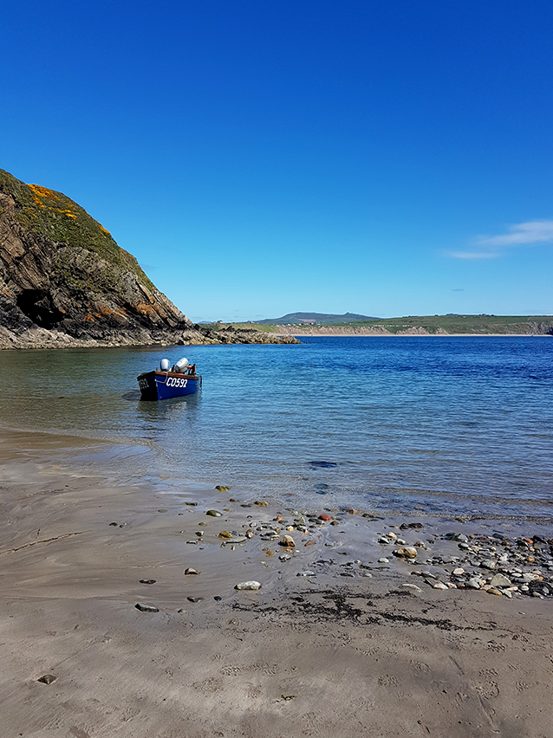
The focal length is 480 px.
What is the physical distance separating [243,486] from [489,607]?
19.4 feet

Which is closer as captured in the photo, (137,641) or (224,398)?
(137,641)

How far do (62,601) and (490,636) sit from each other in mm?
4163

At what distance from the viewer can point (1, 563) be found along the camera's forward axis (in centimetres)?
594

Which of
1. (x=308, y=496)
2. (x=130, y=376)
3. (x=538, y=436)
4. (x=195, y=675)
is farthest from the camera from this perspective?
(x=130, y=376)

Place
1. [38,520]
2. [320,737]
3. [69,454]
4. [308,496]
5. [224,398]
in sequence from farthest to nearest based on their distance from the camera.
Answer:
[224,398]
[69,454]
[308,496]
[38,520]
[320,737]

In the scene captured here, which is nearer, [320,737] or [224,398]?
[320,737]

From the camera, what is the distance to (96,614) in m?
4.71

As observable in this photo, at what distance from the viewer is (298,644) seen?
4.27 meters

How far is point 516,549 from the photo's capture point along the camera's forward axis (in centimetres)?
682

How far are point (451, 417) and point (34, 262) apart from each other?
6916 centimetres

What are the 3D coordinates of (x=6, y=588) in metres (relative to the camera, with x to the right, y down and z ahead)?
(-2.91, 2.37, 5.24)

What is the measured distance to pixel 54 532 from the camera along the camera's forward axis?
711cm

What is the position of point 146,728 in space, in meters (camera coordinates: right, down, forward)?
(-0.86, 2.39, 3.22)

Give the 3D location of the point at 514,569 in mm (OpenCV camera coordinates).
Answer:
(2952, 2491, 6016)

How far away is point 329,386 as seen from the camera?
3179 cm

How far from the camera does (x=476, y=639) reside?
14.3 feet

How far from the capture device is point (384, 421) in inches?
730

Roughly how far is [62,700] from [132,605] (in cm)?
151

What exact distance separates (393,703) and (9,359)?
5027 centimetres

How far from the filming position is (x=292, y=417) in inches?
760

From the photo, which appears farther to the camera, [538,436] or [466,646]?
[538,436]

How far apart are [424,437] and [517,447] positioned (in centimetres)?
267
